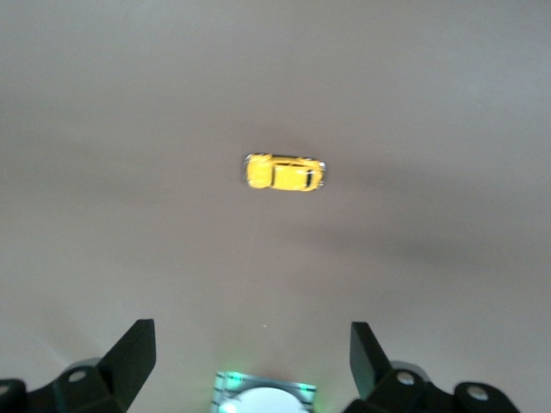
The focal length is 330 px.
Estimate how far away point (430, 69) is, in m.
0.432
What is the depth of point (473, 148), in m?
0.470
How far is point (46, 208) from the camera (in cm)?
51.3
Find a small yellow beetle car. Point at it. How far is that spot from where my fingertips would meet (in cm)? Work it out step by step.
Where the fingertips would meet: pixel (255, 329), depth ≈ 16.4 cm
Small yellow beetle car: pixel (281, 172), depth ≈ 45.2 cm
Forward = object depth - fingertip depth = 45.2 - 16.4 = 28.8 cm
Right of the fingertips ≈ 1.7 cm
Down from the fingertips ≈ -10.8 cm
Total distance = √(forward² + right² + down²) = √(28.8² + 1.7² + (-10.8)²) = 30.8 cm
